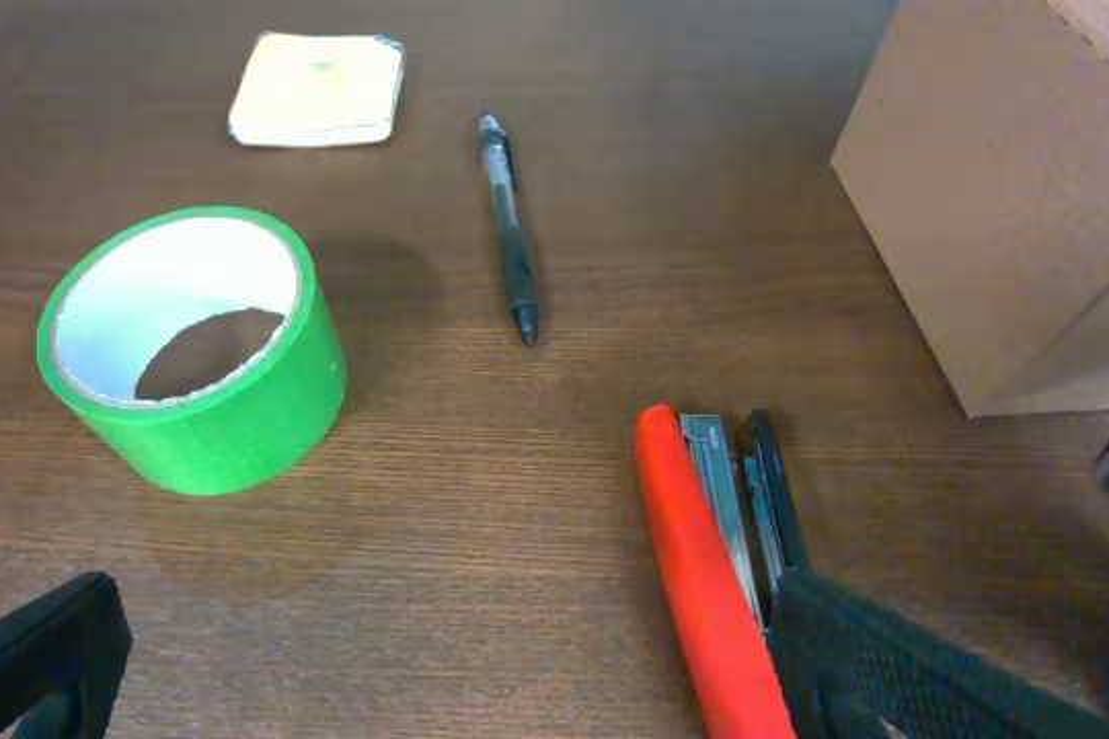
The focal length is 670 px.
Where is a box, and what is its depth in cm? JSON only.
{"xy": [974, 154], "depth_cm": 21.0}
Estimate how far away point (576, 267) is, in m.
0.273
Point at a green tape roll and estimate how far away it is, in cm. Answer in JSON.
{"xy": [206, 263], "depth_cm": 24.6}
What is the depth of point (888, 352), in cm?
23.9
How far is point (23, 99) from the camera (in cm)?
38.1
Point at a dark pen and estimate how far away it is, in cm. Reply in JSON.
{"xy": [512, 243], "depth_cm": 27.6}
